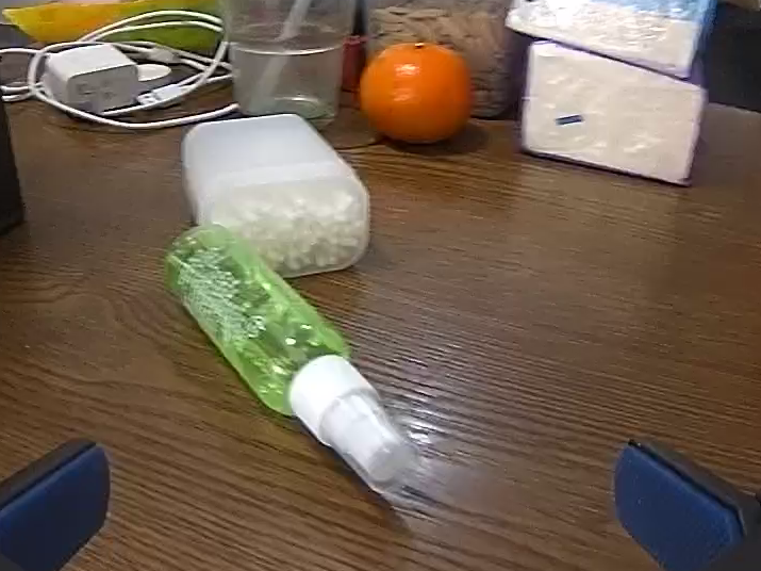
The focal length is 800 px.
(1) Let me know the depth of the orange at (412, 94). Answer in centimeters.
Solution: roughly 42.7 cm
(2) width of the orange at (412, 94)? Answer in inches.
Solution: roughly 2.5 in
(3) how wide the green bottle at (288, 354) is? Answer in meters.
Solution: roughly 0.031 m
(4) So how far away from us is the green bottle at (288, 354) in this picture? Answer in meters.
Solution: roughly 0.233 m
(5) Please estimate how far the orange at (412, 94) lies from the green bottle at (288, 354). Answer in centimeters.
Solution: roughly 23.0 cm
